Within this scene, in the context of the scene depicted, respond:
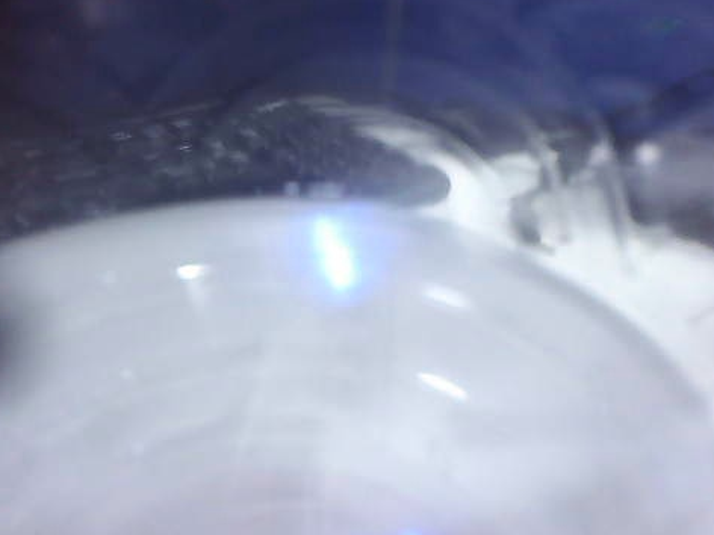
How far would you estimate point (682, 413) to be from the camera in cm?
24.4

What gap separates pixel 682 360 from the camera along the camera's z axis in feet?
0.890

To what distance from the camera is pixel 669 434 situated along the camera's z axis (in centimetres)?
23.4

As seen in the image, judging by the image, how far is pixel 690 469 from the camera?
222 millimetres

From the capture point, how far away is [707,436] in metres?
0.236

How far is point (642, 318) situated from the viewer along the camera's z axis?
294 millimetres
